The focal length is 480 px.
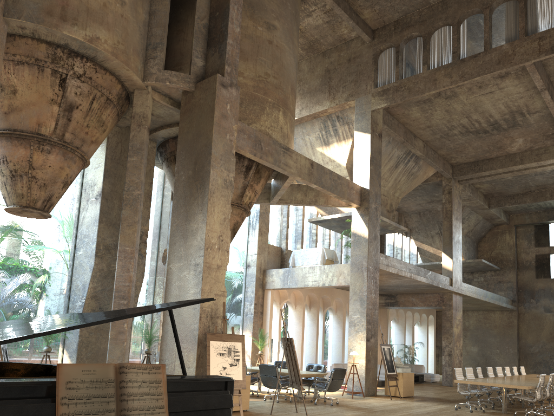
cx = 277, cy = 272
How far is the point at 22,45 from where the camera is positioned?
26.5 ft

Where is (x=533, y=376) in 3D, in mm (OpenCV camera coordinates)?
(8356, 3382, 15508)

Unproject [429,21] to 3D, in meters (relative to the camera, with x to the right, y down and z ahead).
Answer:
(4.51, -7.41, 14.09)

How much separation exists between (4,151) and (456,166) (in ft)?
57.6

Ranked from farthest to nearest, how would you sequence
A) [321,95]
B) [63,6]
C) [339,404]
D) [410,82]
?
1. [321,95]
2. [410,82]
3. [339,404]
4. [63,6]

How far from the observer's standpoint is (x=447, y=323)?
19790 millimetres

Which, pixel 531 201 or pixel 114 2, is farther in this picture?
pixel 531 201

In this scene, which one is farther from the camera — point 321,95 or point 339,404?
point 321,95

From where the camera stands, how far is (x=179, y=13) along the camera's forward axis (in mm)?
11784

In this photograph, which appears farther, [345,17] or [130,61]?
[345,17]

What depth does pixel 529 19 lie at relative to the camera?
12.6m

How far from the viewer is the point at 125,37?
8.81 meters

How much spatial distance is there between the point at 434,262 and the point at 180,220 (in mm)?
20431

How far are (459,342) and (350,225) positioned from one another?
22.4ft

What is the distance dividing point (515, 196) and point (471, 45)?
8276 millimetres

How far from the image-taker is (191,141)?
9.37 m

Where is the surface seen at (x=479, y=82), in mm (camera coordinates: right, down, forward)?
(6014, -5642, 14112)

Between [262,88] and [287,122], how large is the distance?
1137mm

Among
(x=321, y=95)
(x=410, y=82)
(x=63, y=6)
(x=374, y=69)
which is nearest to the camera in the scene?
(x=63, y=6)

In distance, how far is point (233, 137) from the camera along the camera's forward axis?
30.8 ft

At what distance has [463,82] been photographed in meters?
13.1

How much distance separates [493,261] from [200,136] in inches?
921

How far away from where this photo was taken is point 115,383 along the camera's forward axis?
1.57 meters
